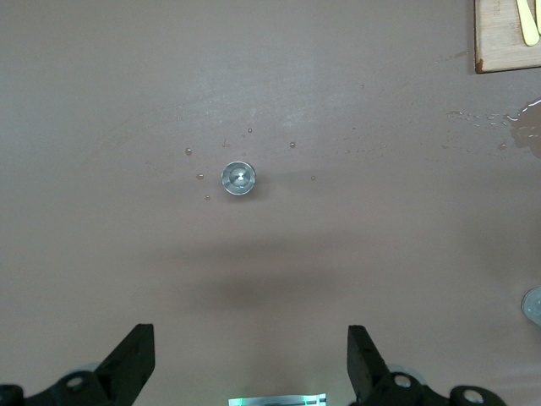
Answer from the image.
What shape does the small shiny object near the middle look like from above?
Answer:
Round
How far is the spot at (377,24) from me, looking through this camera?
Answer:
547 millimeters
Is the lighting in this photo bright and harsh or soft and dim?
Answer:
The lighting is soft and somewhat dim, with faint reflections on the surface.
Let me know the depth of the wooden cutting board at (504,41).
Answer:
539 millimeters
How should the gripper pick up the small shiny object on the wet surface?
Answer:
Grip its sides gently and lift slowly
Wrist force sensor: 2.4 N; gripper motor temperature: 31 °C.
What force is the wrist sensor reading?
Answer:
The wrist force sensor reads 2.4 N.
